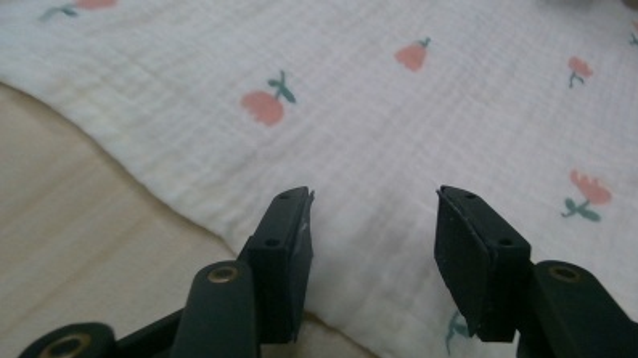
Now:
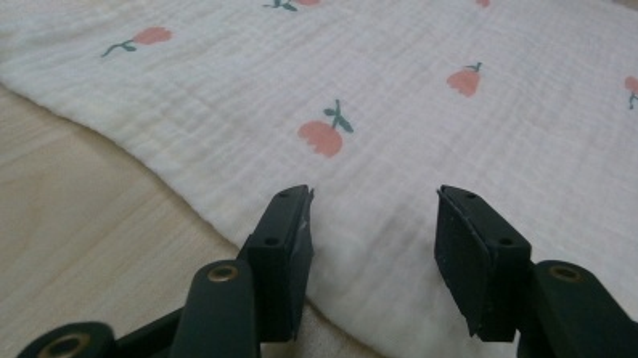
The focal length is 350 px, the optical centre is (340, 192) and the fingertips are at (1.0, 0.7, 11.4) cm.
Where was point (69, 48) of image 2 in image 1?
[5, 11]
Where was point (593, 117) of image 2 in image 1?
[534, 94]
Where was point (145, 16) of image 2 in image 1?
out of view
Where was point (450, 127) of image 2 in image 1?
[392, 100]
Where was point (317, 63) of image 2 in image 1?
[266, 35]
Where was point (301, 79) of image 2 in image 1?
[248, 50]
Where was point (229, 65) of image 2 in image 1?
[175, 34]
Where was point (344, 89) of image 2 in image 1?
[291, 60]
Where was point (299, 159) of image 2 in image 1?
[239, 127]
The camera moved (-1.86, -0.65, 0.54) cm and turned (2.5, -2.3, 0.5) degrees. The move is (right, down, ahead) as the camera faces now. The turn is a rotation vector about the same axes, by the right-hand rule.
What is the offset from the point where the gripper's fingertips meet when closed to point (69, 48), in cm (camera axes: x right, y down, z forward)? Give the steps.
Same point in image 1: (5, 11)
Lens distortion: small, but the point shifts too little to triangulate reliably
Depth ≈ 14.9 cm
Right of the camera ≈ -11.7 cm
Down from the camera ≈ -6.2 cm
From the fingertips = (right, down, depth) - fingertips = (-11.7, -6.2, 14.9) - (1.0, 0.7, 11.4) = (-12.7, -6.9, 3.5) cm
Between the fingers? no
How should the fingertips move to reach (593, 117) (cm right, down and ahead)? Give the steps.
Same point in image 1: (534, 94)
Lens distortion: small
Corrected for the turn = (534, 94) rotated by (-2.5, 2.3, -0.5) degrees = (550, 106)
Disparity in x = 550 - 593 = -43 px
Pixels from centre = 550 - 340 = 210 px
Depth = (focal length × move right - pixels from centre × move ahead) / disparity = (350 × (-1.86) - 210 × 0.54) / (-43) = (-651 - 113.4) / (-43) = -764.4 / (-43) = 17.8 cm
Right of the camera ≈ 13.0 cm
Down from the camera ≈ -3.9 cm
From the fingertips = (right, down, depth) - fingertips = (13.0, -3.9, 17.8) - (1.0, 0.7, 11.4) = (12.0, -4.6, 6.4) cm
Between the fingers? no
